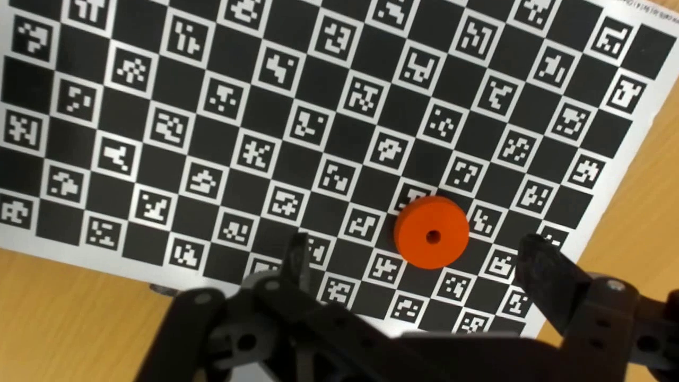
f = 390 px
> Which direction, left or right, would you tug the checkered board at (227,123) to get it farther from the middle of the image?
left
> If the checkered board at (227,123) were pushed to the left in the image, would it end up nearer the photo's centre?
no
